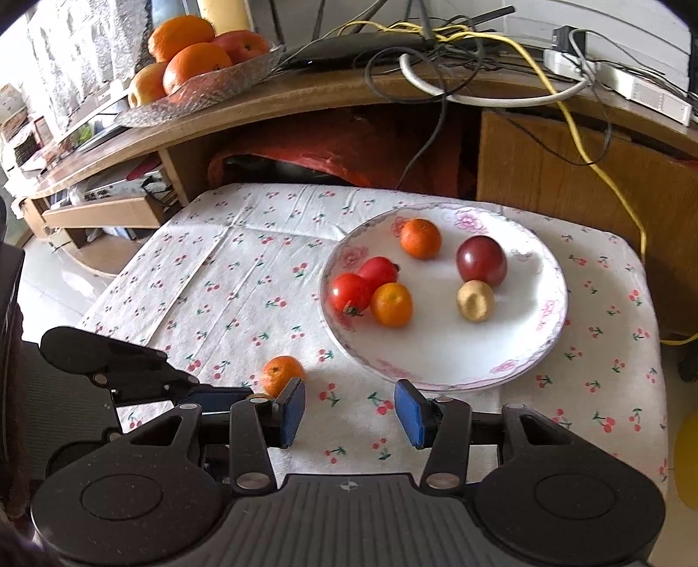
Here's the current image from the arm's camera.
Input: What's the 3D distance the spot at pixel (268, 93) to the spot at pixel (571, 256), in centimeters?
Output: 34.0 cm.
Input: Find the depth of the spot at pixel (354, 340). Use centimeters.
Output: 21.6 cm.
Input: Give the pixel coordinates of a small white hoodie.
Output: Can't see any small white hoodie.
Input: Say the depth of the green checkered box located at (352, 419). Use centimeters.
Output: Not in view.
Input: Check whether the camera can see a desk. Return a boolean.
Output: True
